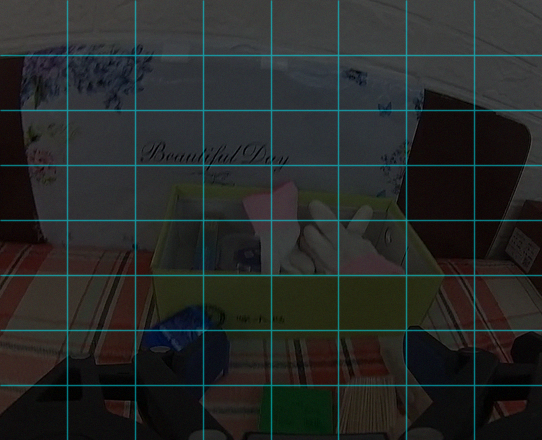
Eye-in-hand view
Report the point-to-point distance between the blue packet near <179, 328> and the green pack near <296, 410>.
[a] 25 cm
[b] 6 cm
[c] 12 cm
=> c
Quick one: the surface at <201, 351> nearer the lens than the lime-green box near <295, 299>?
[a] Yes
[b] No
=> a
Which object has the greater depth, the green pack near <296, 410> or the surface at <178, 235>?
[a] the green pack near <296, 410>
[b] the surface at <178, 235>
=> b
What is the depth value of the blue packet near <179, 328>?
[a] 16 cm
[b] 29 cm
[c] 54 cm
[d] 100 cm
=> b
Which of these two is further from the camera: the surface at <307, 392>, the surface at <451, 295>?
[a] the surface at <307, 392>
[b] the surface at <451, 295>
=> b
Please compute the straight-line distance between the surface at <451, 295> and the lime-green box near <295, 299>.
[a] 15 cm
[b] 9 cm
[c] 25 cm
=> c
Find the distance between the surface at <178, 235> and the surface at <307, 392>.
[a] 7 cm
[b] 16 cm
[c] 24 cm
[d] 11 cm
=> c
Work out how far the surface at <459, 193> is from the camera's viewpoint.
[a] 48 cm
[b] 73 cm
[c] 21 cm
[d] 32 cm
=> a
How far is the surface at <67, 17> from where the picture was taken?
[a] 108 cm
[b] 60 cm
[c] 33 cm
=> c
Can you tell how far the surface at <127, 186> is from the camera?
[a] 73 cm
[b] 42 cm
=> b
